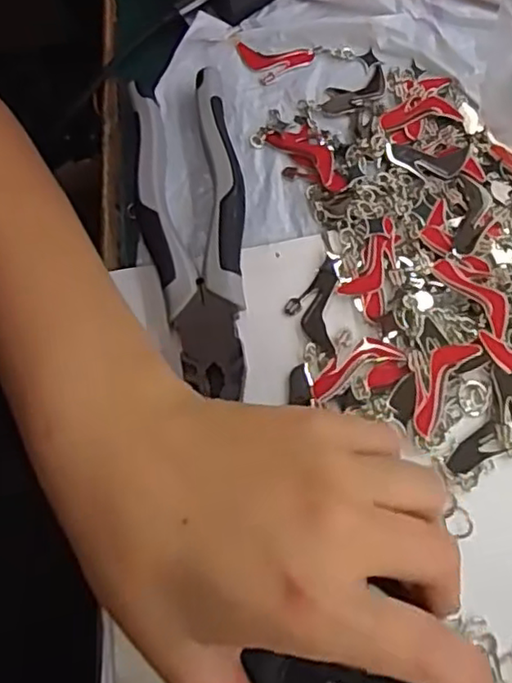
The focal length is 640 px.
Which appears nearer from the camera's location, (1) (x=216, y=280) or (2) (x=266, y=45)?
(1) (x=216, y=280)

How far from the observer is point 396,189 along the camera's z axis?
326 millimetres

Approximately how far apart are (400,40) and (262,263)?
0.159 metres

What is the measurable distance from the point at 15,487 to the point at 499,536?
300 mm

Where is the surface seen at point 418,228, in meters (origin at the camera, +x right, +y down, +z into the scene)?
(0.084, -0.058, 0.319)

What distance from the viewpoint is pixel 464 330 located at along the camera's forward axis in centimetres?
31.2

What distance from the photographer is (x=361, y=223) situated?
0.324 m

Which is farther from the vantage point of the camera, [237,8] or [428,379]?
[237,8]

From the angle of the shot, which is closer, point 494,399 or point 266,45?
point 494,399

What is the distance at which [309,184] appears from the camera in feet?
1.106

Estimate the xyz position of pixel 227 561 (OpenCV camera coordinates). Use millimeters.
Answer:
(-6, 62, 223)

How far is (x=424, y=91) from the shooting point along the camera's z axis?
335mm

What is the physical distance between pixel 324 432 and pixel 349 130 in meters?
0.176

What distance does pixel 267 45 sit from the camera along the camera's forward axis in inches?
13.89

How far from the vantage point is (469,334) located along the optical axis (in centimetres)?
31.2

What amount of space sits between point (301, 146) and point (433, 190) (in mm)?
76

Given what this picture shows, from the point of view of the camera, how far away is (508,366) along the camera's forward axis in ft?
0.997

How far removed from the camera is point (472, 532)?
0.302 meters

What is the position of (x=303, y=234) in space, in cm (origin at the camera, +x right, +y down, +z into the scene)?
(2.6, -5.7, 33.4)

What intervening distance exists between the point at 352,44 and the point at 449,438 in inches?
8.72

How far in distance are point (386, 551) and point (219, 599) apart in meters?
0.055
